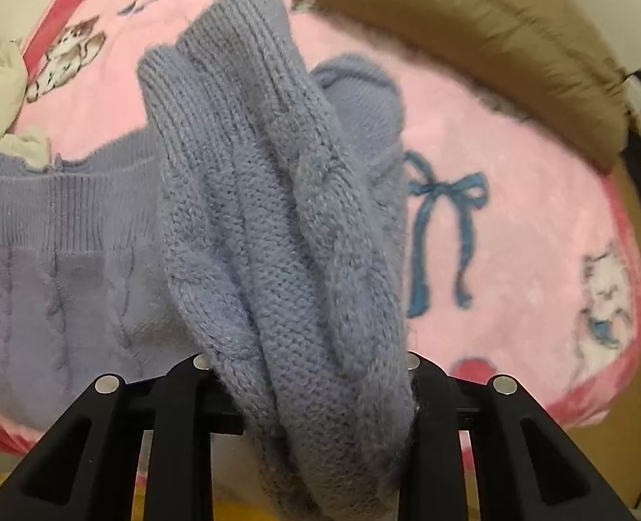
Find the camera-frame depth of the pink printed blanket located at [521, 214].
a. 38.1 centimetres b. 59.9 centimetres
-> a.
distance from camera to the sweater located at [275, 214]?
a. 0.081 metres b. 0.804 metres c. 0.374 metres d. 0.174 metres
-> a.
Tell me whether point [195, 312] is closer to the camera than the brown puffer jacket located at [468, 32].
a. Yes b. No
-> a.
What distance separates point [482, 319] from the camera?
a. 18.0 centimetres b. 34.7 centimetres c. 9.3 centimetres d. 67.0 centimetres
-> b.
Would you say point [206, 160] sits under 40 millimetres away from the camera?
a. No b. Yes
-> a.
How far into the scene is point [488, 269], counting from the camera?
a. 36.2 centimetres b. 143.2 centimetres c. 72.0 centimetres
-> a.
